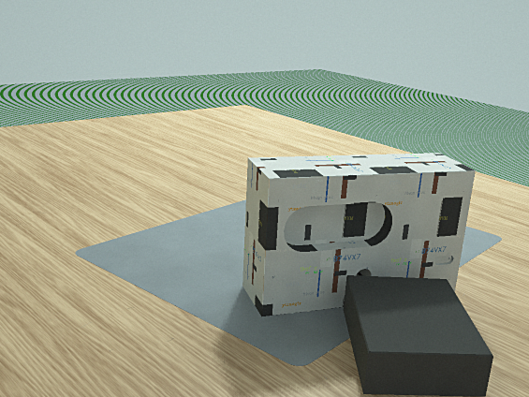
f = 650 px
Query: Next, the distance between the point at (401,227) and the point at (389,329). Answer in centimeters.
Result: 11.1
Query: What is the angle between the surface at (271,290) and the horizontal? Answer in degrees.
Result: 90
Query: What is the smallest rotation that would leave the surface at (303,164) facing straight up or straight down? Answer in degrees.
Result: 0
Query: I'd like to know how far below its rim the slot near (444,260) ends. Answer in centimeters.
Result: 0.3
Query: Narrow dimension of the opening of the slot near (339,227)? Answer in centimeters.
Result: 3.7
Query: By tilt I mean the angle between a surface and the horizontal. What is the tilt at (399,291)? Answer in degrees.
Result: 0
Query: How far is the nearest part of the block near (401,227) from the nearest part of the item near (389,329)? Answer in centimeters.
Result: 0.6
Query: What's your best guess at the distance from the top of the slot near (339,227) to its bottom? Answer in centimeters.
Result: 1.3
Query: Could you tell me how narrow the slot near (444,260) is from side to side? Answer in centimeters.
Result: 0.8
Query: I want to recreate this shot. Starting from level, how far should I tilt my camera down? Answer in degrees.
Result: 19
